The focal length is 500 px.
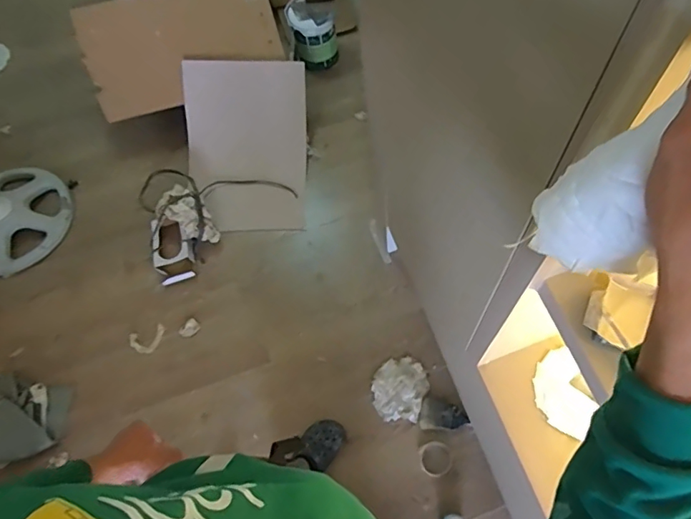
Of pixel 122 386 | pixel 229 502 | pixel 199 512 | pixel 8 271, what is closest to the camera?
pixel 199 512

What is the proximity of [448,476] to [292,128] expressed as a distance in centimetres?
124.7

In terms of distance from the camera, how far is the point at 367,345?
156.8cm

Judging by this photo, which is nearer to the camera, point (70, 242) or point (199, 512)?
point (199, 512)

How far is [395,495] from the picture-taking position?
140.7 cm

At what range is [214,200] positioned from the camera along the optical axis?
182.9 cm

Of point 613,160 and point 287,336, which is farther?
point 287,336

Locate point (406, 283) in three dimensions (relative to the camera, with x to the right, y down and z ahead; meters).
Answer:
(0.200, 0.076, 1.610)

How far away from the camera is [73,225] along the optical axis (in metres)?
1.816

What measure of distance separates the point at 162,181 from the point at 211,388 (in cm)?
76.5

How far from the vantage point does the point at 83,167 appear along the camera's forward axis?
1.901 m

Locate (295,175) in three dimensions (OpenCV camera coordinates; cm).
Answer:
(-17.6, -30.2, 181.1)

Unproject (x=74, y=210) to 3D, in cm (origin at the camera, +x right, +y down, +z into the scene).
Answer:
(-94.5, -17.5, 183.5)

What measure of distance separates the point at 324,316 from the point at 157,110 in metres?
0.972

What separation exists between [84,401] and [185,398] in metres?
0.301

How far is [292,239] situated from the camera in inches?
67.81

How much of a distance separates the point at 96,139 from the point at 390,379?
135.2 cm

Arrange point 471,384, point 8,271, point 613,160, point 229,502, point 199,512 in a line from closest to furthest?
point 613,160
point 199,512
point 229,502
point 471,384
point 8,271

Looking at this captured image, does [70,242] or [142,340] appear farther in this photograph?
[70,242]

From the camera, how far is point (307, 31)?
190.7cm

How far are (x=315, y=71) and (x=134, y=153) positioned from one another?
2.465ft

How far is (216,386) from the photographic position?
62.00 inches

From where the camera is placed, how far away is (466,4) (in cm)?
87.6
